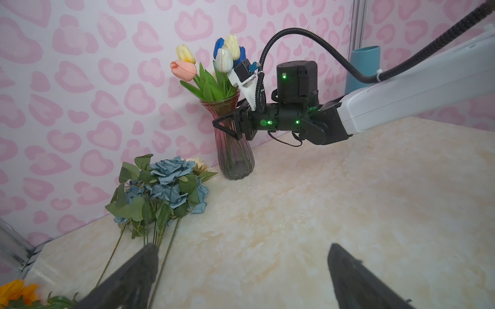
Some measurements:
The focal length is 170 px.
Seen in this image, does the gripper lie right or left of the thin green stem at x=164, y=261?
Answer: Right
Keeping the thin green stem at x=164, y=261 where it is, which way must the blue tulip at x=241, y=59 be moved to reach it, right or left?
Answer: Left
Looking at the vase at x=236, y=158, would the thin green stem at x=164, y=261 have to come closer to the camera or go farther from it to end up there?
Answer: Farther
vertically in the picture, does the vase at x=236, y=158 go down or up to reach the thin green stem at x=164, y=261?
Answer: Down
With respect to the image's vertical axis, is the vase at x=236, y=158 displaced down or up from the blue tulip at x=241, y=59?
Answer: Down
